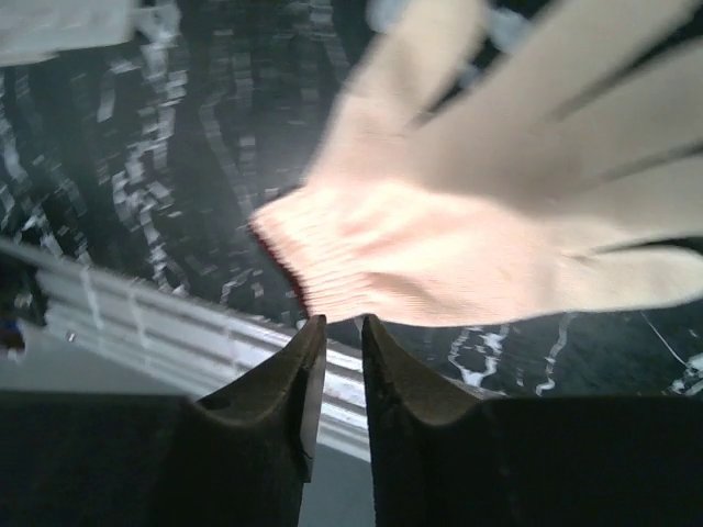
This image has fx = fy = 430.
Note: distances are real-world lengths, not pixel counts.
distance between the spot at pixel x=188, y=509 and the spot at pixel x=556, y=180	18.1 centimeters
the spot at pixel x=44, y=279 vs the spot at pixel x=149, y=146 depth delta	11.8 centimeters
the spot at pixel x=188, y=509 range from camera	3.0 centimeters
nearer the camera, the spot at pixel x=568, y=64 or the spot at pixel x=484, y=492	the spot at pixel x=484, y=492
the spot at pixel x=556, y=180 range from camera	17.5 centimeters
